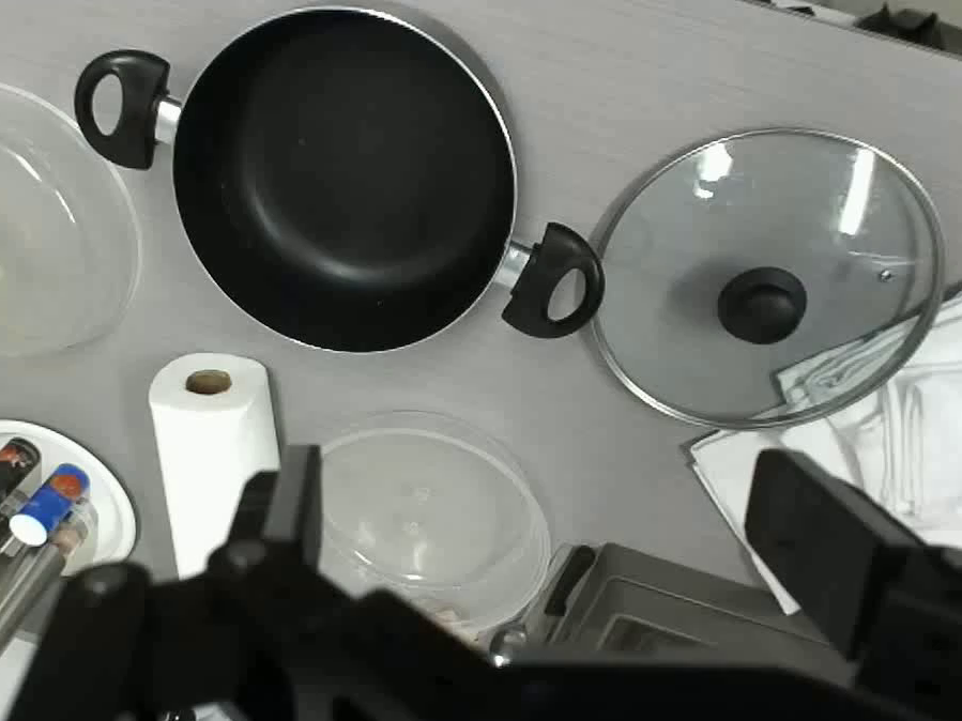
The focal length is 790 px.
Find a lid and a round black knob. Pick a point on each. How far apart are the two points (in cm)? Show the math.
Lid: pixel (772, 247), depth ~ 60.4 cm
Round black knob: pixel (762, 301), depth ~ 56.7 cm
Gap across the image ~ 5.2 cm
Depth gap = 60.4 - 56.7 = 3.7 cm
Straight-line distance = sqrt(gap across the image**2 + depth gap**2) = sqrt(5.2**2 + 3.7**2) = 6.4 cm
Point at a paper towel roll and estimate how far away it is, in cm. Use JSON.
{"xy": [210, 388], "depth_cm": 74.7}
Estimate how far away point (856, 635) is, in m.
0.128
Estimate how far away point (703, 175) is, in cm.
58.7
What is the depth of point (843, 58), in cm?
52.7
